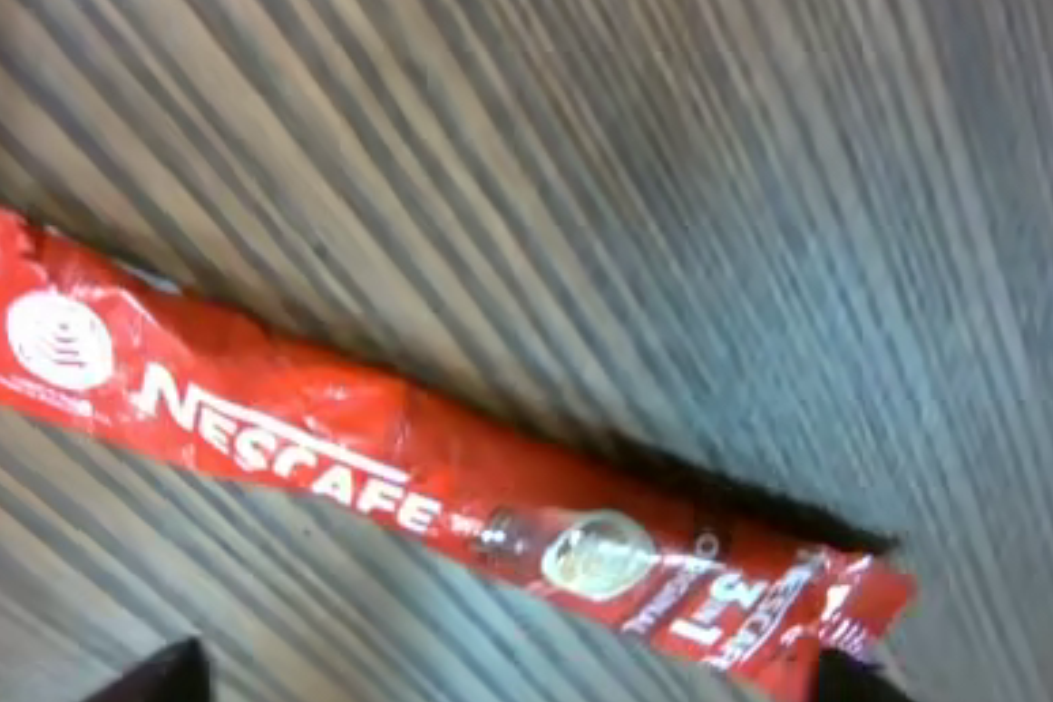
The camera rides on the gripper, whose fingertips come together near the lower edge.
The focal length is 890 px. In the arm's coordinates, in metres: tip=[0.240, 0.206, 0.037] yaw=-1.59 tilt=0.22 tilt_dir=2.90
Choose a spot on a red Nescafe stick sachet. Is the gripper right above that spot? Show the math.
Red Nescafe stick sachet: pixel (406, 466)
Where the gripper would land: (524, 398)
Error right in the image ≈ -0.017 m
Error up in the image ≈ -0.008 m
Image right, in the arm's axes = (cos(yaw), sin(yaw)) = (cos(-1.59), sin(-1.59)) = (-0.019, -1.000)
Image up, in the arm's axes = (-sin(yaw), cos(yaw)) = (1.000, -0.019)
Move = error right × image right + error up × image up = -0.017 × (-0.019, -1.000) + (-0.008) × (1.000, -0.019) = (-0.008, 0.017) m
Target = tip + move = (0.240, 0.206) + (-0.008, 0.017) = (0.232, 0.223) m
Length of the move = √((-0.008)² + 0.017²) = 0.019 m
Lined up (within 0.02 m)? 0.019 < 0.02, so yes
